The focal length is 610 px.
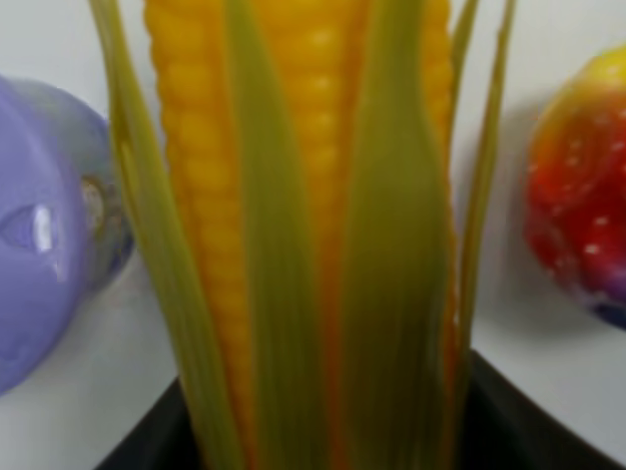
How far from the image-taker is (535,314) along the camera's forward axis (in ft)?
0.581

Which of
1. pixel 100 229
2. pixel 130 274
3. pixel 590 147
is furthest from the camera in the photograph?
pixel 130 274

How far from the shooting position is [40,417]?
0.205 metres

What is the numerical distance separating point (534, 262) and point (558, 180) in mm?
59

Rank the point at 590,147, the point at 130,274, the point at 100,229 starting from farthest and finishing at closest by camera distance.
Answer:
1. the point at 130,274
2. the point at 100,229
3. the point at 590,147

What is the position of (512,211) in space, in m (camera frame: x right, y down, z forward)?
(0.057, -0.007, 0.174)

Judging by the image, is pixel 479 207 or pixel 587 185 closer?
pixel 587 185

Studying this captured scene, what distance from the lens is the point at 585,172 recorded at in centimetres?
11.5

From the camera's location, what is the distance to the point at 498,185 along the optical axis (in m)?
0.173

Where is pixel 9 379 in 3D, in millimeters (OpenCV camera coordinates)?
(-65, 31, 133)

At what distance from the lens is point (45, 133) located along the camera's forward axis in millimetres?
128

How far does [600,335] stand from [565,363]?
1.3 cm

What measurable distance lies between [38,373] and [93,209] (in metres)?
0.084

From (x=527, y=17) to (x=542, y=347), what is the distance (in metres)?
0.092

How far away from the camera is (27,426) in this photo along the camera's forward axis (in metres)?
0.206

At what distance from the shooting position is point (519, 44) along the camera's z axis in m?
0.165

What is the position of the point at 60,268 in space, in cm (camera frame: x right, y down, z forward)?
(-5.3, 0.7, 12.8)

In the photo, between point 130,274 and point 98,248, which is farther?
point 130,274

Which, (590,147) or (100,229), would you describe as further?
(100,229)

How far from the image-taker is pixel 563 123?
0.395ft

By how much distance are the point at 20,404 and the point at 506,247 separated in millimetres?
164

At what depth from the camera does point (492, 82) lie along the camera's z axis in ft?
0.545
